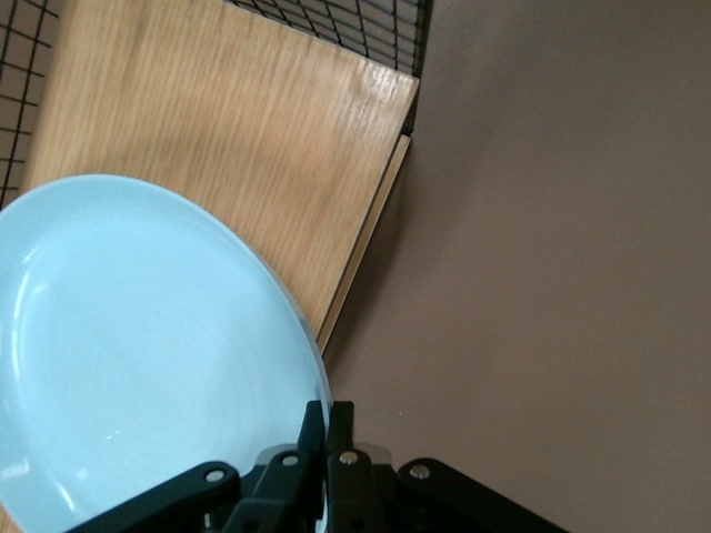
Please identify which of the spot at pixel (613, 441) and the spot at pixel (247, 38) is nearest the camera. Answer: the spot at pixel (247, 38)
What is the depth value of the spot at pixel (160, 414)? Answer: 7.5 inches
Is the spot at pixel (341, 503) farther from the camera than the spot at pixel (133, 101), or is it the other way around? Answer: the spot at pixel (133, 101)
Distance, the spot at pixel (462, 343) to the spot at pixel (160, 414)? Answer: 9.2 inches
How far would I have to move to get from the spot at pixel (341, 503) to the spot at pixel (133, 101) in a straight line? Answer: 6.9 inches
The spot at pixel (689, 360) is how far from the camera? Answer: 13.1 inches
How far off is the spot at pixel (462, 343) from whoever took this picture? Answer: 13.7 inches
